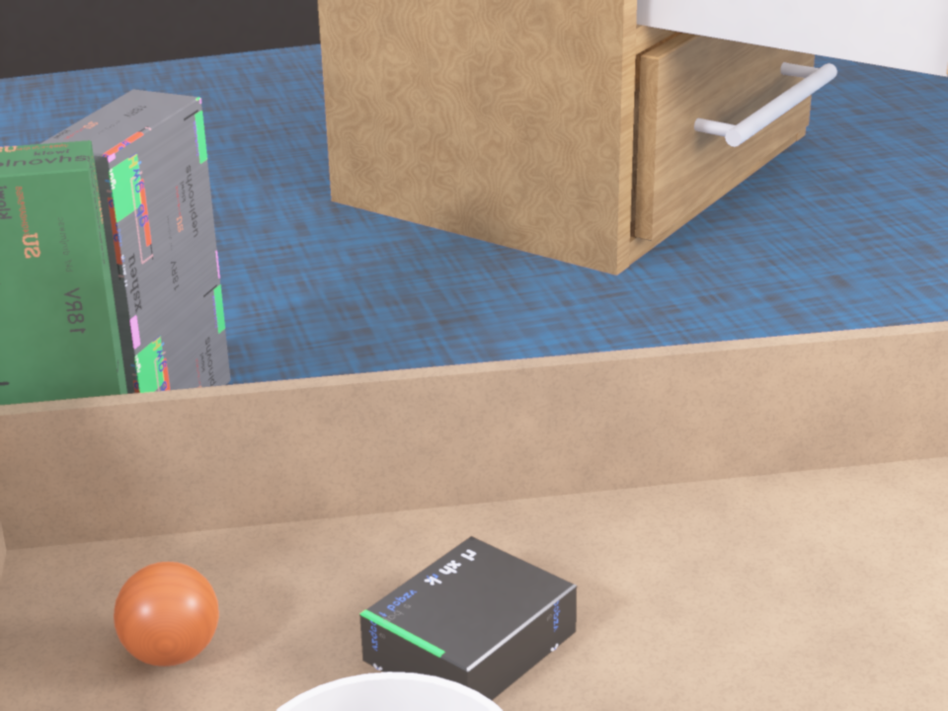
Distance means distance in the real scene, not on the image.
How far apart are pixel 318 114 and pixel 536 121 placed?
32.9 centimetres

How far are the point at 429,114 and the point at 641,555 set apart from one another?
401 millimetres

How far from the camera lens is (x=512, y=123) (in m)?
0.989

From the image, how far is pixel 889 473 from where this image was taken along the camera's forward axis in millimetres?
781

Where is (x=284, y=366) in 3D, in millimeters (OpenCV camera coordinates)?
(-107, 6, 895)

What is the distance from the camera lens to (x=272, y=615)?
69.1 centimetres

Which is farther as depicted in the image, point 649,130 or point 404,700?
point 649,130

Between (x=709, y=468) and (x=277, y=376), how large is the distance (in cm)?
25.3

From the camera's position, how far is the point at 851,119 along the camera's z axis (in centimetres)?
122.6

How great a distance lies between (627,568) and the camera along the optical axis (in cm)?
71.7

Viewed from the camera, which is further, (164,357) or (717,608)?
(164,357)

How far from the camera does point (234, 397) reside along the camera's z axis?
28.27 inches

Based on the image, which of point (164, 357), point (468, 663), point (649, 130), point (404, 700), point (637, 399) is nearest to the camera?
point (404, 700)

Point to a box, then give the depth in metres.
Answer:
(470, 619), 0.644 metres

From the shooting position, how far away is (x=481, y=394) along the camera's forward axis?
28.99 inches

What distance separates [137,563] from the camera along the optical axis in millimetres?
727

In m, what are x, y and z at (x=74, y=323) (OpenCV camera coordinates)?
(-0.181, -0.015, 0.720)

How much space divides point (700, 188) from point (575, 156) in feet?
0.353
